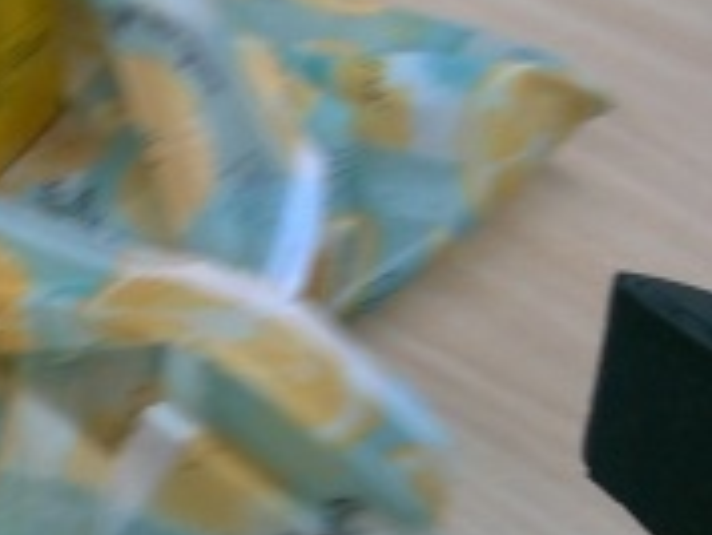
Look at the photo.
Q: For this image, determine the depth of the spot at (545, 154).
A: 9.0 in
Q: Given the spot at (677, 488) and the spot at (484, 166), return the one farther from the camera.
A: the spot at (484, 166)
Q: More than 6 in between the camera and the spot at (685, 251)?
A: yes
